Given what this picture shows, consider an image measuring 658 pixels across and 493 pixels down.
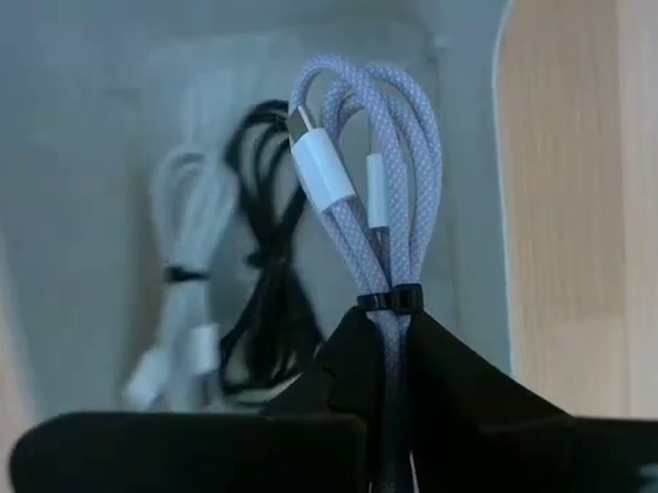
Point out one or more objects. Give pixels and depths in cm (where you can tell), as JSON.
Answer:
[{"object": "black cable", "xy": [265, 274]}, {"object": "white plug", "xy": [315, 163], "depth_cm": 9.9}, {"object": "white cable", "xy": [177, 260]}, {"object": "black tie", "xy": [388, 297]}]

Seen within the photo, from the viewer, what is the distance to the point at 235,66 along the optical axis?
0.599ft

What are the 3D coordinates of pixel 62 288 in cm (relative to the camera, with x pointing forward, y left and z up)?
(20.1, 11.9, -1.9)

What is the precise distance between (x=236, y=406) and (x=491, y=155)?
152 mm

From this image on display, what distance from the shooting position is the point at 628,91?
18.2 cm

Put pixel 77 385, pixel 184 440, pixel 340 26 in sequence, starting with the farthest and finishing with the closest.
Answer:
pixel 77 385
pixel 340 26
pixel 184 440

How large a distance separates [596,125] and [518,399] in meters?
0.168

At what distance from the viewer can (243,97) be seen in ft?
0.602

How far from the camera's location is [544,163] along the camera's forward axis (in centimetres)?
18.7

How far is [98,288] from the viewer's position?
0.201 m

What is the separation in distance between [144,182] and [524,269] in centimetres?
16.8

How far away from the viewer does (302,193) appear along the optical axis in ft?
0.592

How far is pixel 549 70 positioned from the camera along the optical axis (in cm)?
18.2

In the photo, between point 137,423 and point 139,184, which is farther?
point 139,184

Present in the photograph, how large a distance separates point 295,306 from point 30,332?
122mm

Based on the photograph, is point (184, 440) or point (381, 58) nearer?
point (184, 440)

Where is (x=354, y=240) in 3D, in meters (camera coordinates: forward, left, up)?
(0.096, -0.006, 0.001)

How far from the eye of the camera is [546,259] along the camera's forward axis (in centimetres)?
19.1
